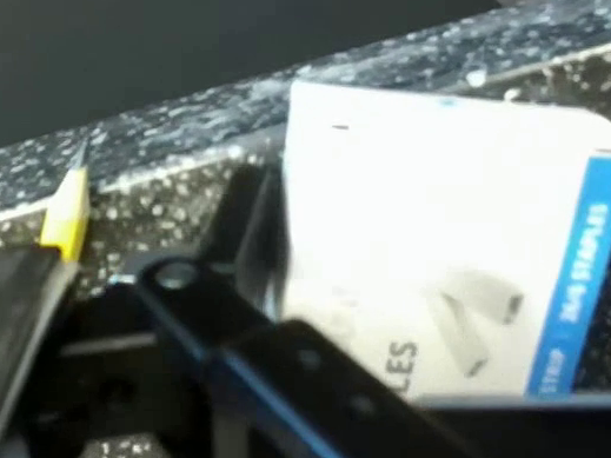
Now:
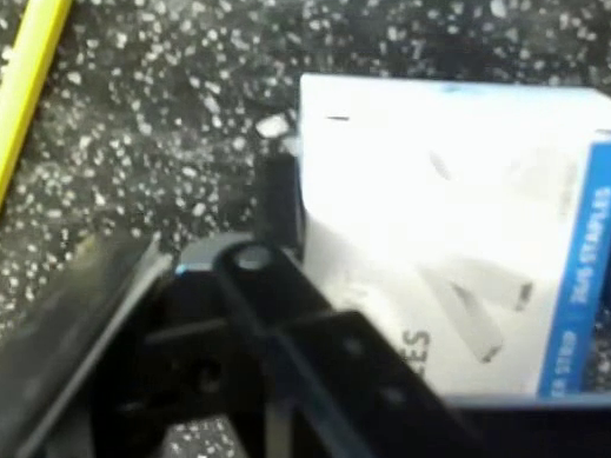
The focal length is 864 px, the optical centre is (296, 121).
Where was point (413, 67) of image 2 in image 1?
hidden
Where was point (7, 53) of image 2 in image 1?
hidden
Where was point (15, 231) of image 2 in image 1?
hidden
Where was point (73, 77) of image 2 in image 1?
hidden
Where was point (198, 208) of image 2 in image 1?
hidden
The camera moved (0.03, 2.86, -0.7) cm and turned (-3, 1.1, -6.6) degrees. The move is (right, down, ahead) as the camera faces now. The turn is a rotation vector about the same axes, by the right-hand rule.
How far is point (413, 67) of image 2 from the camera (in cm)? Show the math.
In image 1: hidden, so can't triangulate
Depth by eye ≈ 17.7 cm
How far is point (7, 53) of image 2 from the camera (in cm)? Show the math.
In image 1: hidden, so can't triangulate
Depth by eye ≈ 17.3 cm
